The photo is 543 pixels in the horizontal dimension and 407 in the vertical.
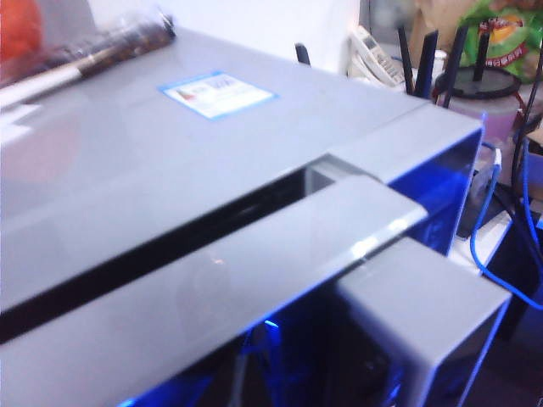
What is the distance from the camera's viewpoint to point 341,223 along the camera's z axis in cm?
12.0

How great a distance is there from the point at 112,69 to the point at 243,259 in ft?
0.660

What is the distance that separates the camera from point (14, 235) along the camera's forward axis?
118mm

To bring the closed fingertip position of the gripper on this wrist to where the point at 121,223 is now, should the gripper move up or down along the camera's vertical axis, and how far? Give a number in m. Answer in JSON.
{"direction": "up", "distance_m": 0.032}

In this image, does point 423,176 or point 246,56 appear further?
point 246,56

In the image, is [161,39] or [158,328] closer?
[158,328]

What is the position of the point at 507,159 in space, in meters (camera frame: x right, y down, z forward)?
(0.340, -0.066, 0.575)

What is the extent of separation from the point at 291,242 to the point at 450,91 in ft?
1.869

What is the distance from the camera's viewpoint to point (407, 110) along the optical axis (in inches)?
7.01

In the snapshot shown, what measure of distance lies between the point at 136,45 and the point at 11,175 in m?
0.166

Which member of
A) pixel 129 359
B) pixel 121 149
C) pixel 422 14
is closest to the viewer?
pixel 129 359

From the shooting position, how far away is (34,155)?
0.521ft

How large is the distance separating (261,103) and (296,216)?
91mm

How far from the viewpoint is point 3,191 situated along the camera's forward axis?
0.454ft

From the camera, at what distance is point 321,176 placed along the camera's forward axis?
0.147m

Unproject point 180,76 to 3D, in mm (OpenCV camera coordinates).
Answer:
(-59, -76, 231)

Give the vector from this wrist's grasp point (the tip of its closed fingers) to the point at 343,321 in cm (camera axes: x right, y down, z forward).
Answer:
(2.8, -0.3, 2.1)

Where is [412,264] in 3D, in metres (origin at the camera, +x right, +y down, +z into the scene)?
(0.040, 0.018, 0.116)

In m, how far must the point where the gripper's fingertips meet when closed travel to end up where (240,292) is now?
0.016

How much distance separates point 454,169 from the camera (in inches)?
6.62

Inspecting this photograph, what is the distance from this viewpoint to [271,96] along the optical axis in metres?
0.201

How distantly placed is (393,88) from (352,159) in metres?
0.710

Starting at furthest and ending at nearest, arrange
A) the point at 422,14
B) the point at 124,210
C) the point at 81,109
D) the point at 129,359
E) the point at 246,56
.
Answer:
the point at 422,14 > the point at 246,56 > the point at 81,109 > the point at 124,210 > the point at 129,359

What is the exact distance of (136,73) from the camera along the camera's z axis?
0.787 feet

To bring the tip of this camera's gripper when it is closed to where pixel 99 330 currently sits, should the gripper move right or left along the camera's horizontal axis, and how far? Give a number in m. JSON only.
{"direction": "left", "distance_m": 0.032}

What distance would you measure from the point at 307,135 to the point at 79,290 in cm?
10.3
